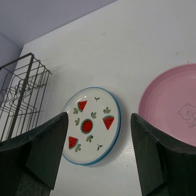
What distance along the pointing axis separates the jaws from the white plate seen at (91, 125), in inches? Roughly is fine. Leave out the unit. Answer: 5
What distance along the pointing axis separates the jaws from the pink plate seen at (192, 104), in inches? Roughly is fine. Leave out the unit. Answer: 4
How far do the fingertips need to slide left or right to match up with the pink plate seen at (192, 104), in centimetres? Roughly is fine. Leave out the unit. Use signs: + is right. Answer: 18
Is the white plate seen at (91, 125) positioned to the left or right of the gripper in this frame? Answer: left
